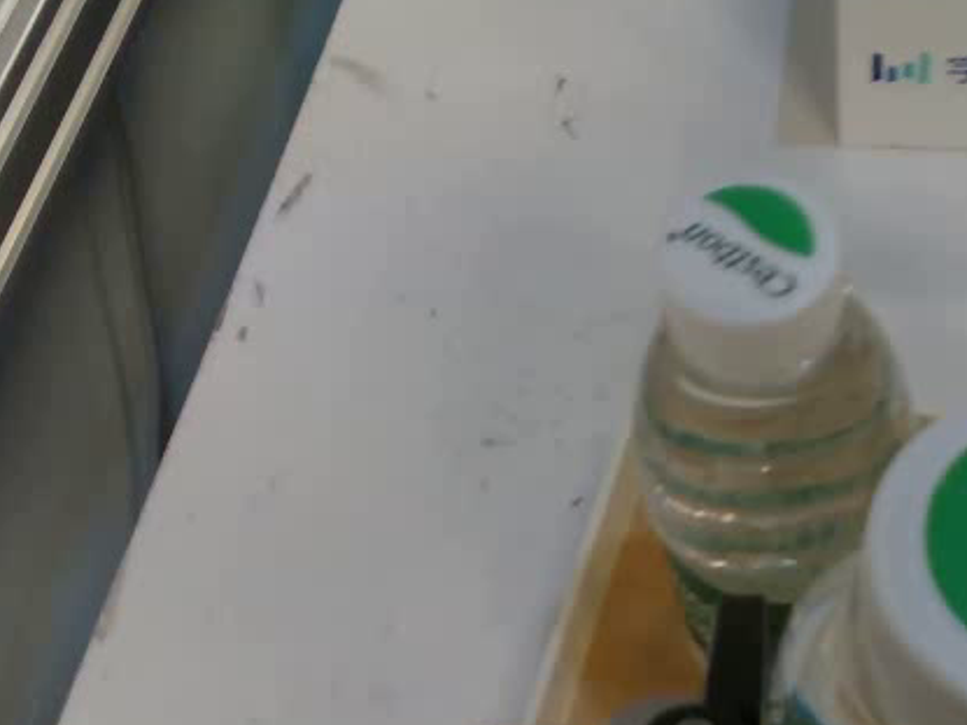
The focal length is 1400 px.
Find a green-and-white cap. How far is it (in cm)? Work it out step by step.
Position in the image: (756, 290)
Edges: (753, 185), (753, 383)
Apparent size = 383 - 185 = 198 px
Physical size: about 3.3 cm
Distance from the camera = focal length * physical size / apparent size = 1400 * 3.3 / 198 = 23.3 cm
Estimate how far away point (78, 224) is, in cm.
73.8
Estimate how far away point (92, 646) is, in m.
0.43
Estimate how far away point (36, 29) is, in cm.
55.2
